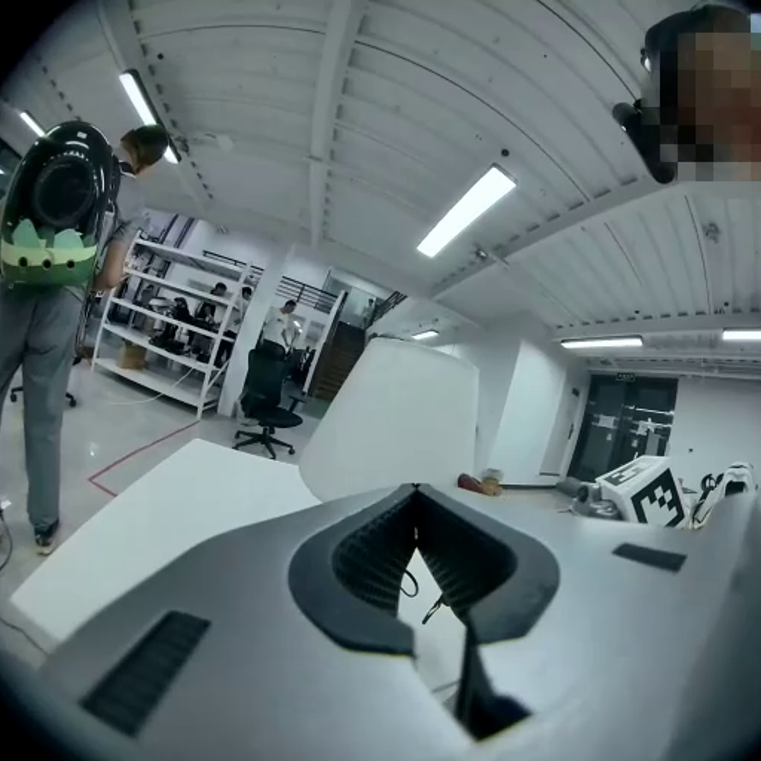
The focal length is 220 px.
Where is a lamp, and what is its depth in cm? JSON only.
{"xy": [391, 424], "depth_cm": 20.6}
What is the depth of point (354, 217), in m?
2.420
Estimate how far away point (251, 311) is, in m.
2.615
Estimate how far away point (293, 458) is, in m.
2.225
